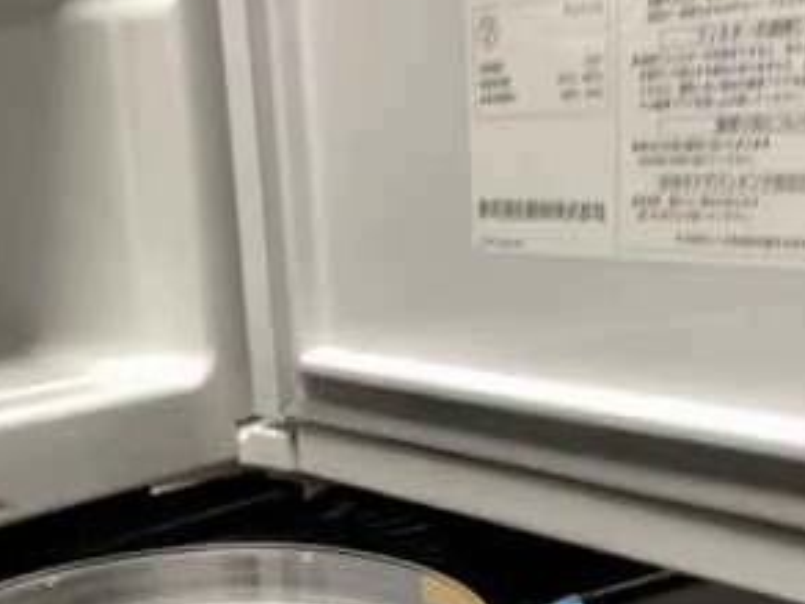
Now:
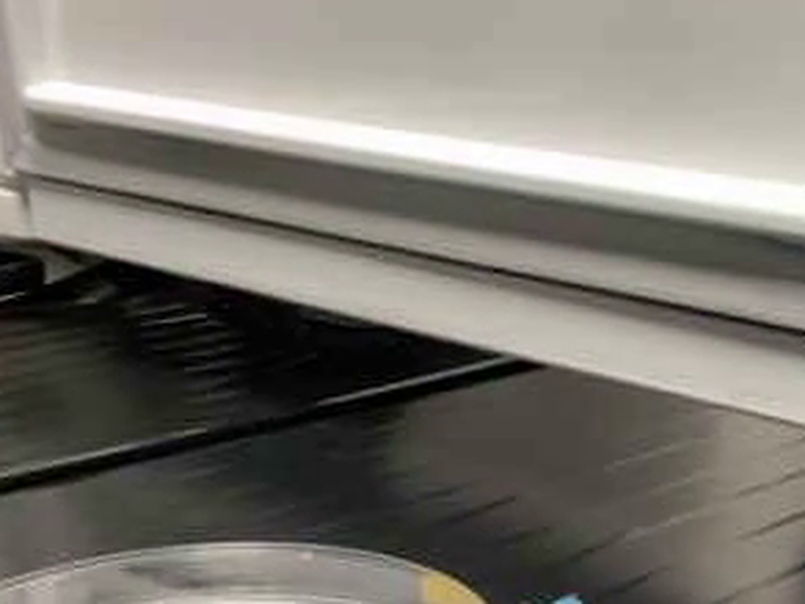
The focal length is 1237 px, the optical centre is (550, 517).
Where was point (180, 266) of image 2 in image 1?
[421, 497]
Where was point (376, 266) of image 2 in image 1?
[589, 501]
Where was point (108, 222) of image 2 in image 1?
[362, 460]
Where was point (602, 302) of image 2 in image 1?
[787, 536]
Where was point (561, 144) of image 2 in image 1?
[748, 405]
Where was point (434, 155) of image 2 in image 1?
[639, 414]
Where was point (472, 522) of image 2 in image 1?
out of view
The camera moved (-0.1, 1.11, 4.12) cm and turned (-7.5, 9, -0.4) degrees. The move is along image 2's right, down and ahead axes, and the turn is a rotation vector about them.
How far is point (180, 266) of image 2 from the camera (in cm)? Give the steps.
In image 1: (421, 497)
Lens distortion: small
Without the rotation = (421, 497) rotated by (7.5, -9, 0.4) degrees = (217, 329)
Disparity in y = 329 − 266 = 63 px
Pixels from centre = 329 − 517 = -188 px
Depth = (focal length × move down − pixels from centre × move ahead) / disparity = (1237 × 1.11 − (-188) × 4.12) / 63 = (1373.07 − (-774.56)) / 63 = 2147.63 / 63 = 34.1 cm
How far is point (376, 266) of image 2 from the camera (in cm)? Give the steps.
In image 1: (589, 501)
Lens distortion: small
Without the rotation = (589, 501) rotated by (7.5, -9, 0.4) degrees = (394, 336)
Disparity in y = 336 − 266 = 70 px
Pixels from centre = 336 − 517 = -181 px
Depth = (focal length × move down − pixels from centre × move ahead) / disparity = (1237 × 1.11 − (-181) × 4.12) / 70 = (1373.07 − (-745.72)) / 70 = 2118.79 / 70 = 30.3 cm
